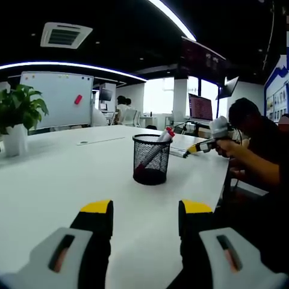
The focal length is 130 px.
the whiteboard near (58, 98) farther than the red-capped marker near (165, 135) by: 78.9cm
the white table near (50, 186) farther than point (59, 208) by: 5.4cm
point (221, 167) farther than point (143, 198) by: 14.5cm
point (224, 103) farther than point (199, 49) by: 277.1cm
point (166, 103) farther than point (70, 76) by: 412.1cm
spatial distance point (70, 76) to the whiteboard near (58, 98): 28.8cm
